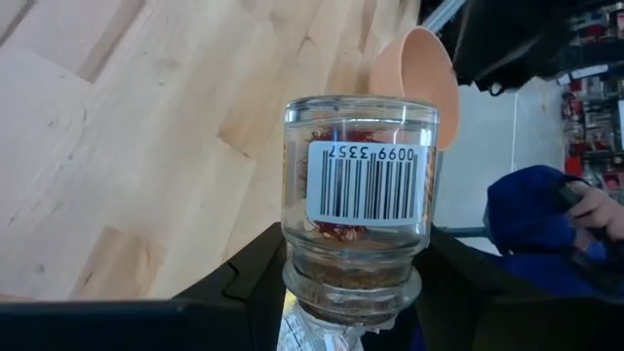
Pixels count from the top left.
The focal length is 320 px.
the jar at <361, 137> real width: 1.5 inches
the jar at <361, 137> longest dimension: 2.1 inches
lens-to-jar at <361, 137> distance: 2.7 inches
